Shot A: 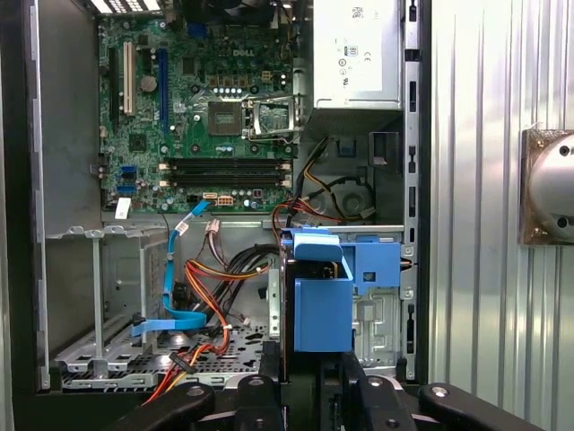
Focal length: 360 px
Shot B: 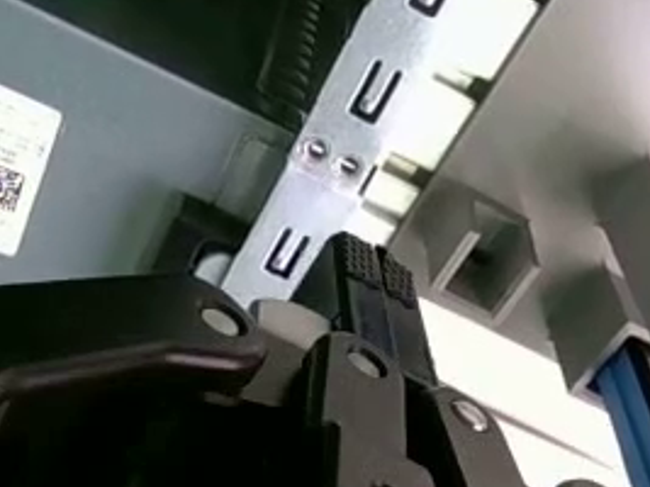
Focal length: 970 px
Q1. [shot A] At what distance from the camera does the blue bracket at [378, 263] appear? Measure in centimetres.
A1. About 30.8 cm from the camera.

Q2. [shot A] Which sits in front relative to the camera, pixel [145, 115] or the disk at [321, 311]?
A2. The disk at [321, 311] is closer.

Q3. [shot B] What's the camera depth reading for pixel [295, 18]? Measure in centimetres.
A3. Around 27.2 cm.

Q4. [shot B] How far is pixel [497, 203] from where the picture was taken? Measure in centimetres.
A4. Roughly 37.3 cm.

